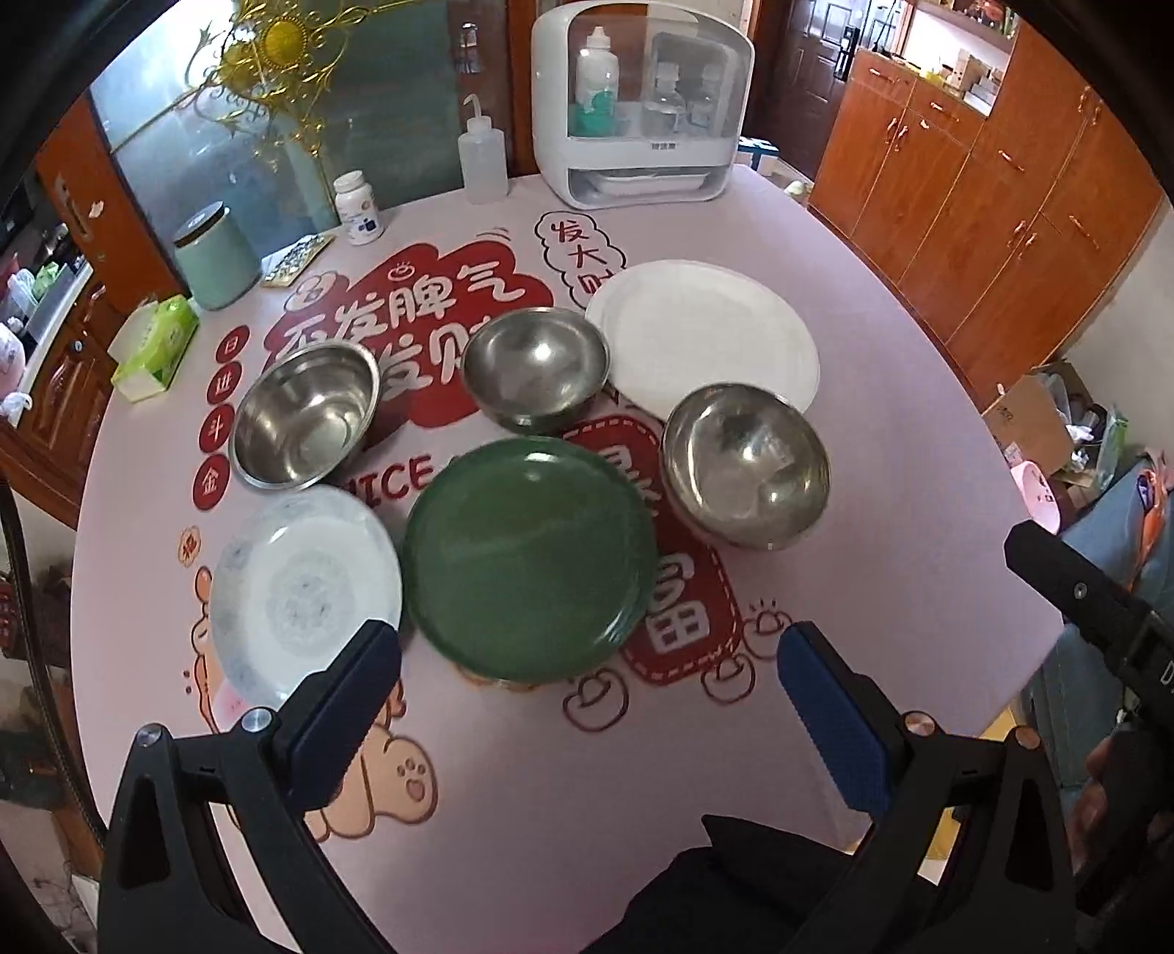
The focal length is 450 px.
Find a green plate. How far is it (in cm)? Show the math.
Location: (532, 541)
Opposite edges: (403, 564), (658, 557)
Size in pixels = sqrt((658 - 403)**2 + (564 - 557)**2) = 255 px
True size ~ 17.6 cm
Distance = focal length * true size / size in pixels = 450 * 17.6 / 255 = 31.1 cm
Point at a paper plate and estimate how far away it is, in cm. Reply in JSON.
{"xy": [682, 326], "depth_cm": 41.7}
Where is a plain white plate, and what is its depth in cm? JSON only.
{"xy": [312, 568], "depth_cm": 30.0}
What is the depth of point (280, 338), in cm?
41.3
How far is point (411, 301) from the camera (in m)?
0.43
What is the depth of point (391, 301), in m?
0.43
